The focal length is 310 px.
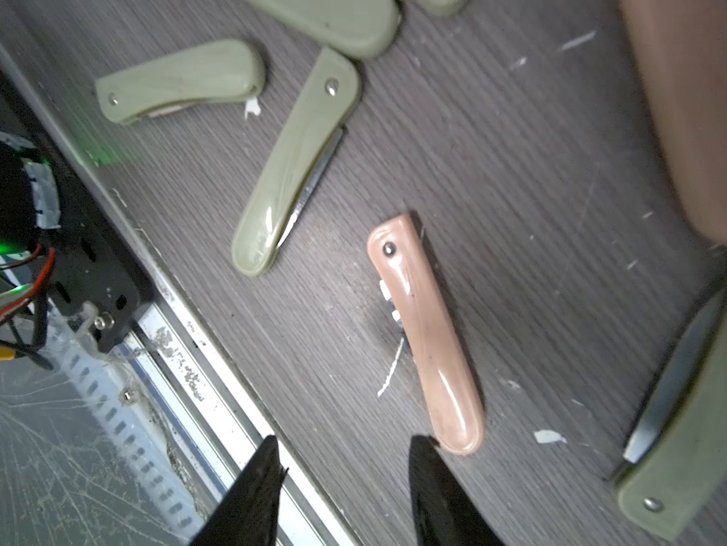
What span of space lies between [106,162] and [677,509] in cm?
31.0

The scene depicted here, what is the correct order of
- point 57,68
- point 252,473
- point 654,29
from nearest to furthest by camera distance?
point 252,473, point 654,29, point 57,68

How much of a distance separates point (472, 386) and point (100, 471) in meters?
0.282

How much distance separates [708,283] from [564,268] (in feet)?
0.136

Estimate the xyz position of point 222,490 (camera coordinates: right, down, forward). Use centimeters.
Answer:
(-9.1, 13.1, 19.4)

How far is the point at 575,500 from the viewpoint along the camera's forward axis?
13.2 cm

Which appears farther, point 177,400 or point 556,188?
point 177,400

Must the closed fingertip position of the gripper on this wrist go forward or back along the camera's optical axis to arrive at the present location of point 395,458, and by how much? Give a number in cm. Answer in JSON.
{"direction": "forward", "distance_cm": 5.9}

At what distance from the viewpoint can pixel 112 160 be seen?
0.569ft

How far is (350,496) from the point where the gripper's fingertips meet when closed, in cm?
9.6

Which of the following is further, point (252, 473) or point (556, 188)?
point (556, 188)

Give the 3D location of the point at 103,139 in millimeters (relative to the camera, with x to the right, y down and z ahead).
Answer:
(-151, -72, 173)

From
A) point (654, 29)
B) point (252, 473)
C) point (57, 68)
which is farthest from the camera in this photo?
point (57, 68)

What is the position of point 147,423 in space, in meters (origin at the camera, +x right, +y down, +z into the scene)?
(-0.145, 0.094, 0.199)

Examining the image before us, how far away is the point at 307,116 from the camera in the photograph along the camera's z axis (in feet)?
0.422

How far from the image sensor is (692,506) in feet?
0.381

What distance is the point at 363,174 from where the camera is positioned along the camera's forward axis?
0.133 m

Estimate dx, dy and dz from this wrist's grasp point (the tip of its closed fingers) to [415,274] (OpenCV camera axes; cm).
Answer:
(2.4, -5.1, 3.5)

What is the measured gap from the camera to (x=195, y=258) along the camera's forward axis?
16.9cm

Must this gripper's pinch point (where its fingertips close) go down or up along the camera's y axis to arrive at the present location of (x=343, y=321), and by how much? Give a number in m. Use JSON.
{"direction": "up", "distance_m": 0.029}

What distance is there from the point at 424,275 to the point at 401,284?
0.010 m

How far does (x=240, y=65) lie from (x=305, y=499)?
213 millimetres

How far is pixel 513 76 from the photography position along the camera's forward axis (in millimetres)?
111

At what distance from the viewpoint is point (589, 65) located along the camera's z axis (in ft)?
0.342

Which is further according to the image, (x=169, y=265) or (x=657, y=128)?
(x=169, y=265)

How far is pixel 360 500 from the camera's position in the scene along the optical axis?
165 millimetres

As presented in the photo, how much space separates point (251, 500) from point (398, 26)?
151 millimetres
